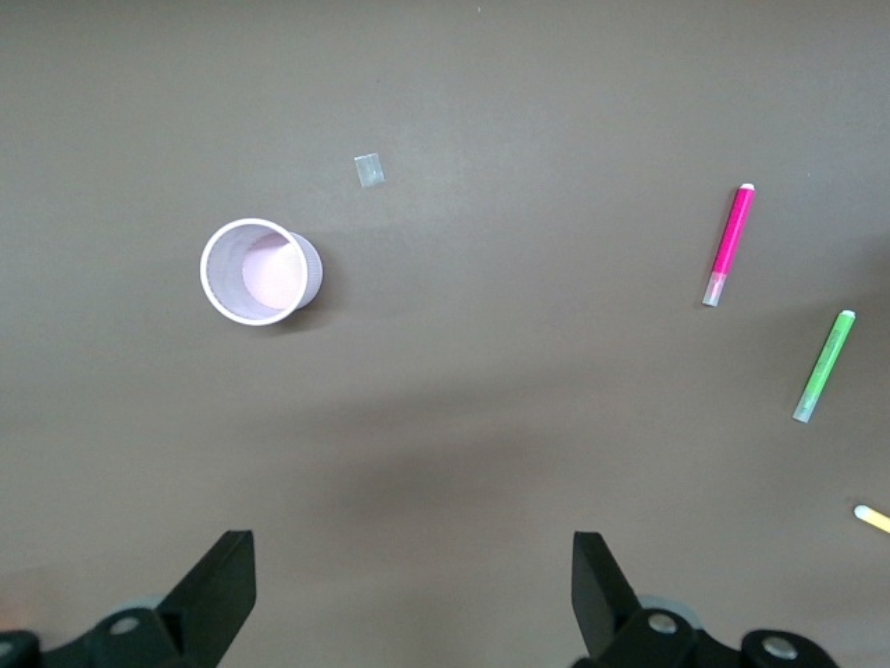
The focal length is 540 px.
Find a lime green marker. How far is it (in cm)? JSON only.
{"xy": [844, 320], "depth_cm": 58.7}
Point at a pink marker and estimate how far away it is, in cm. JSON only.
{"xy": [743, 201], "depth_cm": 55.7}
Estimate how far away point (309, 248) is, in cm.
51.2
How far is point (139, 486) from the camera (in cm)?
56.7
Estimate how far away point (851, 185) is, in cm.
57.1
